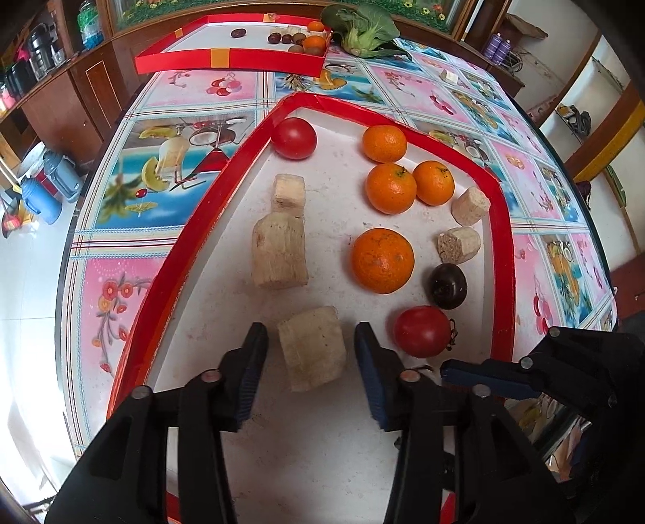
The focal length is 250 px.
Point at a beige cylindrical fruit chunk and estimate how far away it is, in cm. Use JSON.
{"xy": [278, 235], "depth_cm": 12.0}
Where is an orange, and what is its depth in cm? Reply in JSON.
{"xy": [381, 255], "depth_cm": 11.9}
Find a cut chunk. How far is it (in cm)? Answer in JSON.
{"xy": [312, 341], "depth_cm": 10.4}
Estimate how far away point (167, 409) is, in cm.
6.4
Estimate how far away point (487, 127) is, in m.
0.270
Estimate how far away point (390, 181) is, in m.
0.142
